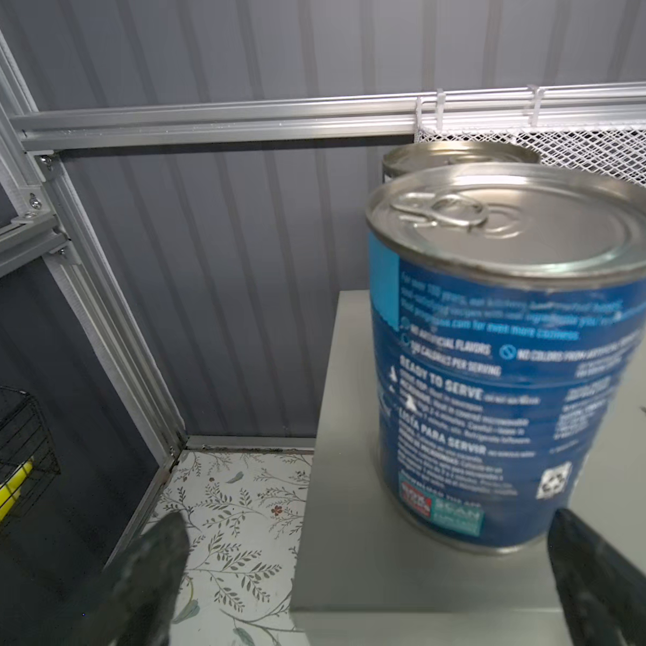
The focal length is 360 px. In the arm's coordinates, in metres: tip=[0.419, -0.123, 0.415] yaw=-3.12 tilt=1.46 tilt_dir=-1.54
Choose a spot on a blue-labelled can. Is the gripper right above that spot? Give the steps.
Blue-labelled can: at (475, 398)
Where the gripper would land: (372, 628)
Offset right in the picture ≈ 0.030 m
Offset up in the picture ≈ 0.017 m
Picture right, in the arm's axes = (cos(yaw), sin(yaw)) = (cos(-3.12), sin(-3.12)) = (-1.000, -0.022)
Picture up, in the arm's axes = (-sin(yaw), cos(yaw)) = (0.022, -1.000)
Move = offset right · picture right + offset up · picture up = 0.030 · (-1.000, -0.022) + 0.017 · (0.022, -1.000) = (-0.030, -0.018) m
Target = tip + move = (0.419, -0.123) + (-0.030, -0.018) = (0.389, -0.141) m
Distance to move = √((-0.030)² + (-0.018)²) = 0.035 m
Lined up (within 0.02 m)? 0.035 ≥ 0.02, so no
